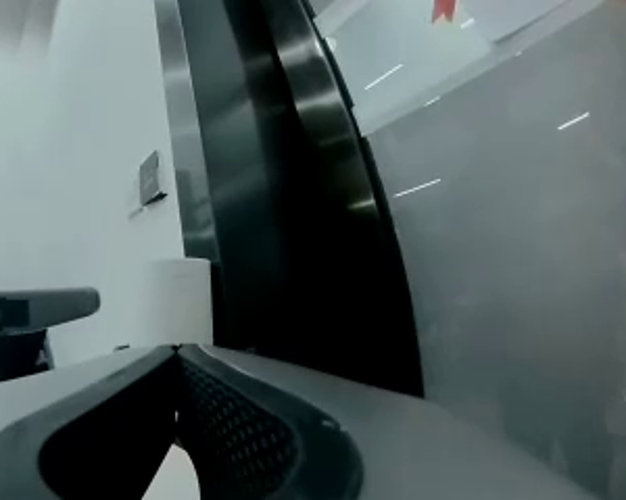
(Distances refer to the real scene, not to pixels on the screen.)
From the point at (441, 73), how far is the point at (21, 276)?

3.47 m.

Check: the point at (441, 73) nearer than 0.3 m to camera? (yes/no)

No.

Tell me how far into the scene the point at (13, 211) sits, measured from the camera.

2.17 m.

How far back from the point at (97, 221) is the point at (34, 65) along the optical axis?

1.55 m.

Check whether the point at (362, 69) lies at a greater depth than the point at (21, 276). (yes/no)

No.

How far off is the point at (21, 196) from whoever took this picture?

2.21 m.

What distance separates the point at (13, 211) from the point at (97, 221)?

2.68 m.

Distance, the point at (362, 69) to the point at (34, 65)?

4.23 m.

